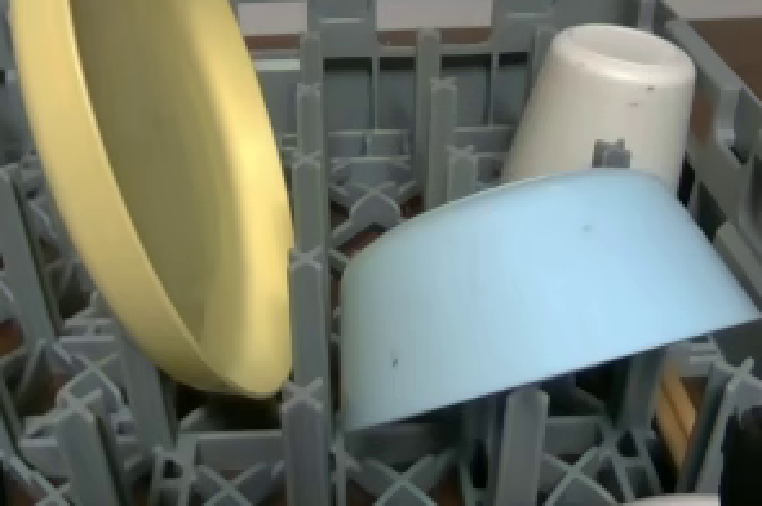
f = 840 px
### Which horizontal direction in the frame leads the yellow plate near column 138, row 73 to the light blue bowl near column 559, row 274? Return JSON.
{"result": "right"}

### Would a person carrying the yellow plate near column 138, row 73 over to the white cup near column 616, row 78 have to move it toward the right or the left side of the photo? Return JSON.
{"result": "right"}

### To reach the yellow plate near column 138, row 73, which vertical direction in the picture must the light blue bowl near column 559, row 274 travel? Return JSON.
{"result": "up"}

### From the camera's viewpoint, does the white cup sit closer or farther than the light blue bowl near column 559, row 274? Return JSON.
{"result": "farther"}

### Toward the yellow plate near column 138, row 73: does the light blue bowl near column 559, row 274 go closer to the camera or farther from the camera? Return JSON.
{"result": "farther"}

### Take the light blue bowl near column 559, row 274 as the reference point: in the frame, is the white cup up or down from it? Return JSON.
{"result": "up"}

